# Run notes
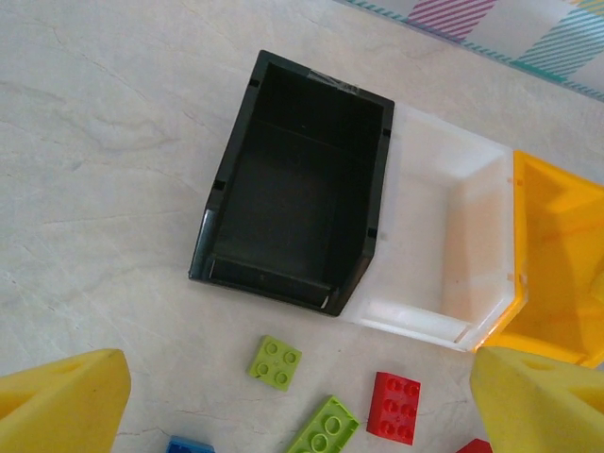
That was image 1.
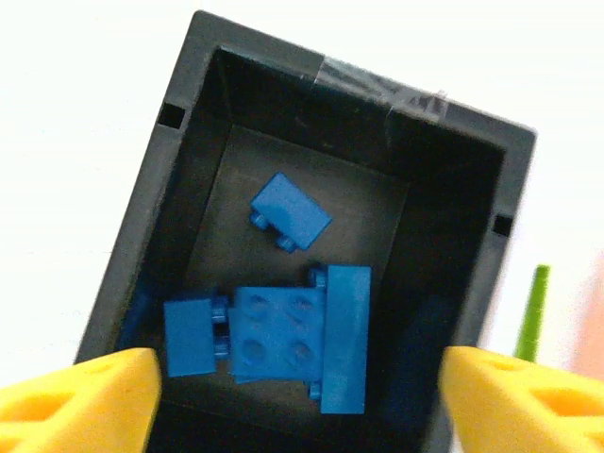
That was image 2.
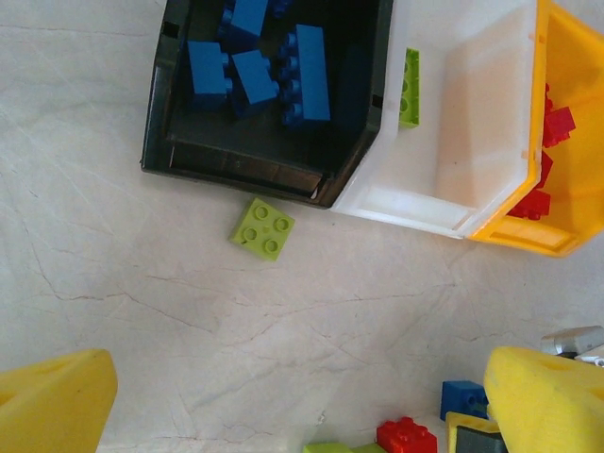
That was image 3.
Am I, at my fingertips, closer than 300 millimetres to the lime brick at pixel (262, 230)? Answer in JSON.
{"result": true}
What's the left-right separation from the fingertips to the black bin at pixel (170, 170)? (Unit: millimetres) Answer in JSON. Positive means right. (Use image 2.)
{"right_mm": -39}
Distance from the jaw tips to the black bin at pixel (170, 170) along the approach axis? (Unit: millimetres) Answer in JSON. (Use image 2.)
{"result_mm": 40}
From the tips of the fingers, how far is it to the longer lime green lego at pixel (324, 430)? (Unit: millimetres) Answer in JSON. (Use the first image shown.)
{"result_mm": 226}
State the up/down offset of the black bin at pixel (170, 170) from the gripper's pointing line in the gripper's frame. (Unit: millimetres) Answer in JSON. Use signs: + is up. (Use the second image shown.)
{"up_mm": 39}
